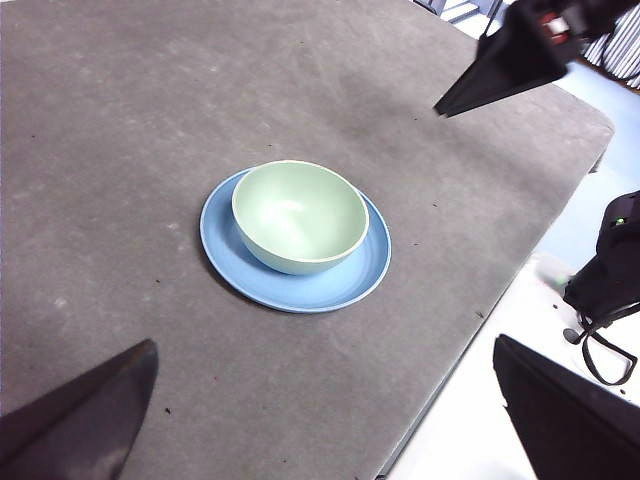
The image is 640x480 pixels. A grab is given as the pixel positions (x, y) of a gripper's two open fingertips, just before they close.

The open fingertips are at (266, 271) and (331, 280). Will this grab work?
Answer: No

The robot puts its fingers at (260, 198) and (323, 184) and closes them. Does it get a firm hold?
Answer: No

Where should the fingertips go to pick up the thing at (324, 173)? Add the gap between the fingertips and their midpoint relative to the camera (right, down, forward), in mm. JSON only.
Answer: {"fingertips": [[306, 230], [368, 248]], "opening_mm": 68, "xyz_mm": [11, -1, 479]}

